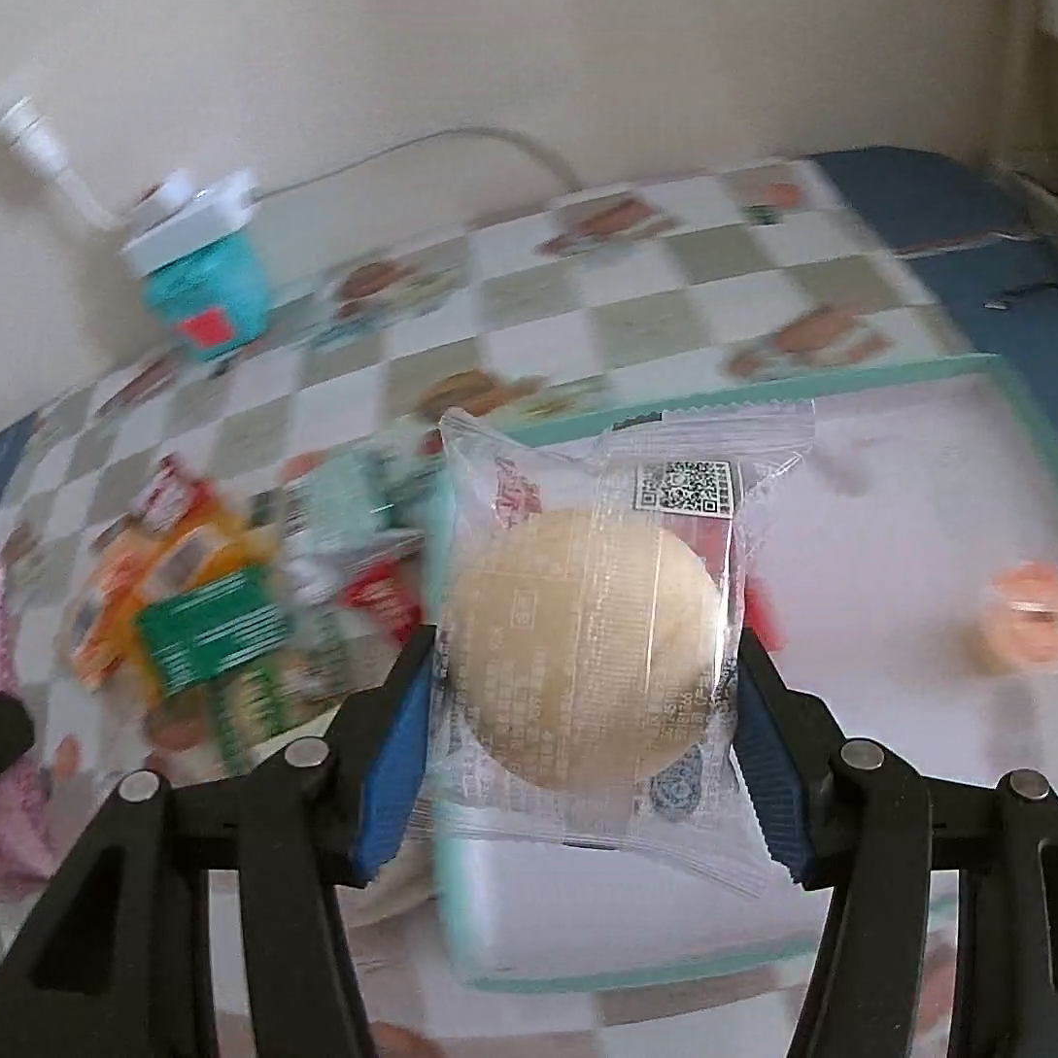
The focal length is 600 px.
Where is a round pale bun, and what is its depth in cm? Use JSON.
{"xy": [585, 626], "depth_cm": 9.7}
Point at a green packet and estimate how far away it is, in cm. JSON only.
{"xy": [196, 634], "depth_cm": 22.8}
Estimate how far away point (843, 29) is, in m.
0.363
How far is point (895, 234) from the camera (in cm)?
36.8
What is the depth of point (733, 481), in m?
0.113
